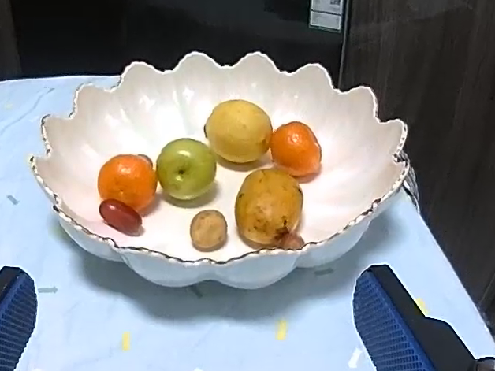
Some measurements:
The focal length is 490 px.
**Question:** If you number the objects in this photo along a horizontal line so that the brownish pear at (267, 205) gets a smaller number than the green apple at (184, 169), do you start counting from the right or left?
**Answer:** right

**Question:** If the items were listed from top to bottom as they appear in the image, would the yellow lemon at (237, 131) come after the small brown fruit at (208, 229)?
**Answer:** no

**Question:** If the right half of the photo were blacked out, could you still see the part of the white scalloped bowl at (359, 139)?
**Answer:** no

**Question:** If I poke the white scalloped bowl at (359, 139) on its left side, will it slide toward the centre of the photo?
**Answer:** no

